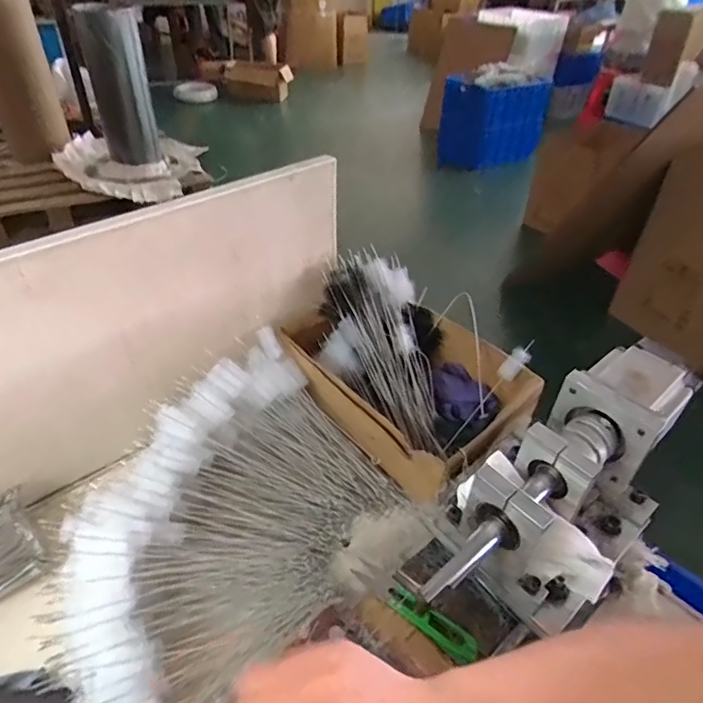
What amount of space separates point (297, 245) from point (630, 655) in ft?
1.64

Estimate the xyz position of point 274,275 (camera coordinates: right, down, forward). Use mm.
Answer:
(-94, -92, 624)

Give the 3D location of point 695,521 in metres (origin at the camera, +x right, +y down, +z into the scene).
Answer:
(1.054, 0.521, 1.571)

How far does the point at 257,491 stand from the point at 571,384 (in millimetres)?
330

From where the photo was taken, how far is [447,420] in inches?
24.65

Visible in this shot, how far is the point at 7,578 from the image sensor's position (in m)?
0.46

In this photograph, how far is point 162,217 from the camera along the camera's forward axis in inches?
20.05

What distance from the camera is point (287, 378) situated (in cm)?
60.2

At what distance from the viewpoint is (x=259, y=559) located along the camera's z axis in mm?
490

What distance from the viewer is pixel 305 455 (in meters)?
0.57

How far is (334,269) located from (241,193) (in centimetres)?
16.2

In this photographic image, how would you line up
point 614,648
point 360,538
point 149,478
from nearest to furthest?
point 614,648 < point 149,478 < point 360,538

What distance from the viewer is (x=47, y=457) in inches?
21.87

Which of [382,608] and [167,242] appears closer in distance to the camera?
[382,608]

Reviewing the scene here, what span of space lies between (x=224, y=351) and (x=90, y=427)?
0.548 feet

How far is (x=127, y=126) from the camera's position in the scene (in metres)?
2.54

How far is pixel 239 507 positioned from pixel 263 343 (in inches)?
7.31

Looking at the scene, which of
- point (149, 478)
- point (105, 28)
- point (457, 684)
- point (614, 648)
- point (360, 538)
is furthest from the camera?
point (105, 28)

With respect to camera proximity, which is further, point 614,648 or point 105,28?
point 105,28

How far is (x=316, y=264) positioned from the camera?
651 millimetres

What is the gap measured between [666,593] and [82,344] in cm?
62.9

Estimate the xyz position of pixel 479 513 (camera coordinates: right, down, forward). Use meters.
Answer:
(0.101, 0.128, 0.405)

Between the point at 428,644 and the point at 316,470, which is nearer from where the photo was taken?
the point at 428,644
